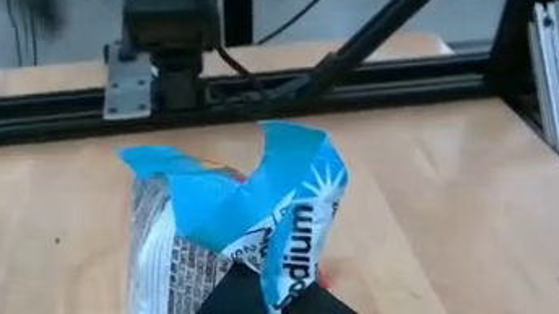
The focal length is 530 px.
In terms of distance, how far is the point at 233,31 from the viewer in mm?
823

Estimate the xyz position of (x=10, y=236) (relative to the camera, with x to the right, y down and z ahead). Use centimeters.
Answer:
(-23.2, 6.8, 42.3)

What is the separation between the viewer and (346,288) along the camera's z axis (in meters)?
0.401

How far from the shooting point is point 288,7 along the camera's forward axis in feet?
2.770

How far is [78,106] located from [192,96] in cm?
13.0

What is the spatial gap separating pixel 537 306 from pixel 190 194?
0.360 meters

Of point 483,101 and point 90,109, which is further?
point 483,101

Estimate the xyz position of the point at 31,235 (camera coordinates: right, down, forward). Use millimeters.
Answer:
(-214, 67, 427)

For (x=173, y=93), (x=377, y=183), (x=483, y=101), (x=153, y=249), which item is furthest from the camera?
(x=483, y=101)

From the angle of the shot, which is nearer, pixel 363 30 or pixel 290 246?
pixel 290 246

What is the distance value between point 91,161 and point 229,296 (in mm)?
462

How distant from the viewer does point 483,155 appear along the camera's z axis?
21.32 inches

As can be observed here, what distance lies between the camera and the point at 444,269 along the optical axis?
42.1cm

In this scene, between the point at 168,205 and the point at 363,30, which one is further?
the point at 363,30

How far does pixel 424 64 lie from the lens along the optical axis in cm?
64.1

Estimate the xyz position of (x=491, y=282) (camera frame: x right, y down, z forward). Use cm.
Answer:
(15.6, 9.4, 41.3)

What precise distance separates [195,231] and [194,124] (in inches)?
17.99

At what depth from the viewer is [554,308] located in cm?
39.7

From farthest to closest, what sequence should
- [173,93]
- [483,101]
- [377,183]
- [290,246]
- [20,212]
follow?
[483,101], [173,93], [377,183], [20,212], [290,246]

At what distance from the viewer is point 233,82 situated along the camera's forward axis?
0.599 meters

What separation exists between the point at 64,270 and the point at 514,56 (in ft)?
1.637

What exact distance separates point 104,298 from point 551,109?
460mm

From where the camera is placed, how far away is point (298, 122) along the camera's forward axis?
0.576m
